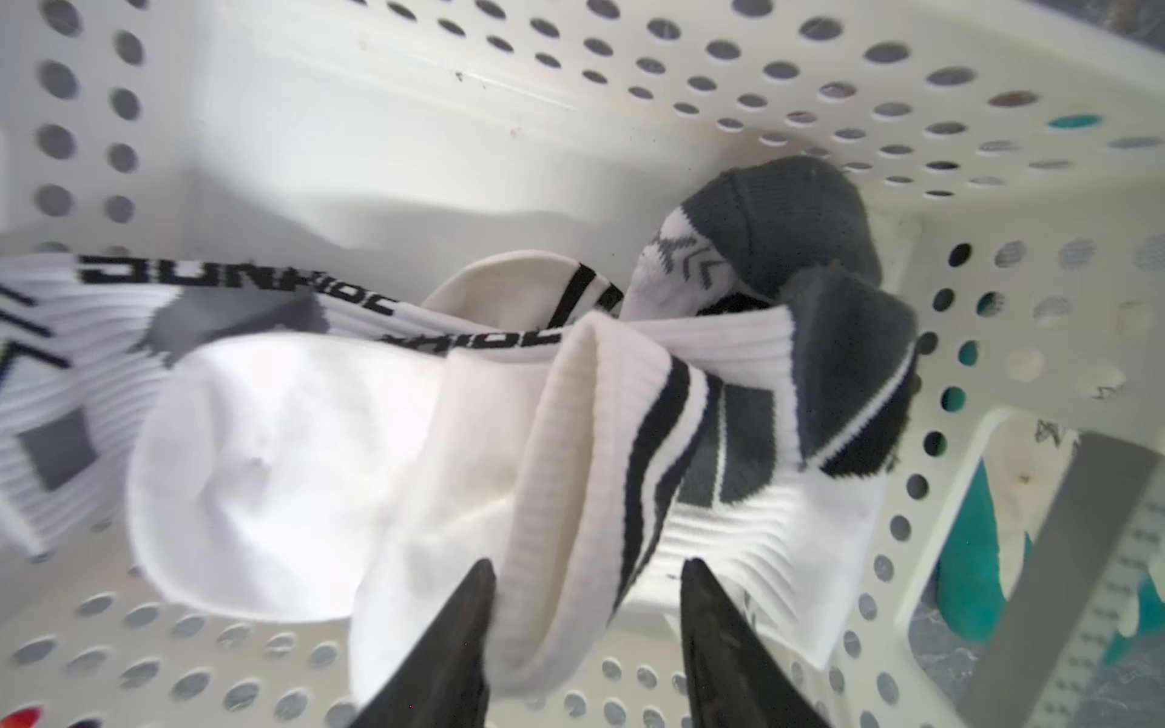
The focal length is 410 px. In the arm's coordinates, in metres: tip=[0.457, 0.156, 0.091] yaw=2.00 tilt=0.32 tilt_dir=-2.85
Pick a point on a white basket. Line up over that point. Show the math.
White basket: pixel (349, 140)
Spot straight below the gripper: (587, 587)
Offset right in the picture ≈ -0.081 m
Offset up in the picture ≈ 0.112 m
Picture right, in the arm's axes = (cos(yaw), sin(yaw)) = (cos(2.00), sin(2.00)) = (-0.416, 0.909)
Picture up, in the arm's axes = (-sin(yaw), cos(yaw)) = (-0.909, -0.416)
Move = offset right · picture right + offset up · picture up = -0.081 · (-0.416, 0.909) + 0.112 · (-0.909, -0.416) = (-0.068, -0.120) m
Goal = tip + move = (0.457, 0.156) + (-0.068, -0.120) = (0.389, 0.036) m
Length of the move = √((-0.068)² + (-0.120)²) = 0.138 m
Already lined up (within 0.02 m)? 0.138 ≥ 0.02, so no
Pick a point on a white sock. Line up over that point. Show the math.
White sock: pixel (523, 289)
Spot straight below the gripper: (587, 587)
Offset right in the picture ≈ -0.020 m
Offset up in the picture ≈ 0.064 m
Picture right, in the arm's axes = (cos(yaw), sin(yaw)) = (cos(2.00), sin(2.00)) = (-0.416, 0.909)
Picture up, in the arm's axes = (-sin(yaw), cos(yaw)) = (-0.909, -0.416)
Move = offset right · picture right + offset up · picture up = -0.020 · (-0.416, 0.909) + 0.064 · (-0.909, -0.416) = (-0.050, -0.045) m
Goal = tip + move = (0.457, 0.156) + (-0.050, -0.045) = (0.407, 0.111) m
Length of the move = √((-0.050)² + (-0.045)²) = 0.067 m
Already lined up (within 0.02 m)? 0.067 ≥ 0.02, so no
